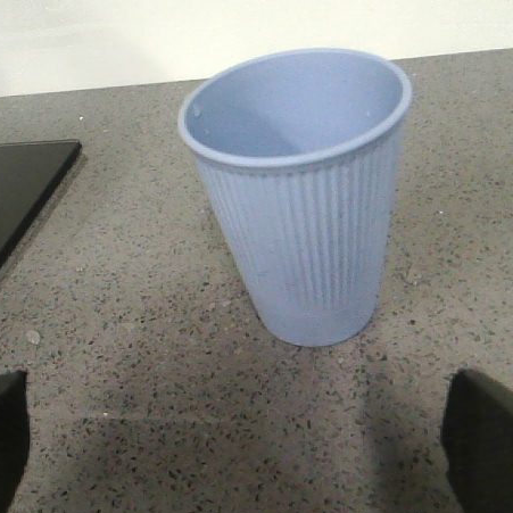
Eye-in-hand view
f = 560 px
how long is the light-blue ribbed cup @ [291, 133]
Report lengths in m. The physical length of the light-blue ribbed cup @ [291, 133] comes to roughly 0.112 m.
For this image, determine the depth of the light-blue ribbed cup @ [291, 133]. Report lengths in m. In this image, the depth of the light-blue ribbed cup @ [291, 133] is roughly 0.243 m.
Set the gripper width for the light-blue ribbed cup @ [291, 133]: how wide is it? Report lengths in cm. A grasp on the light-blue ribbed cup @ [291, 133] requires a jaw opening of about 6.9 cm.
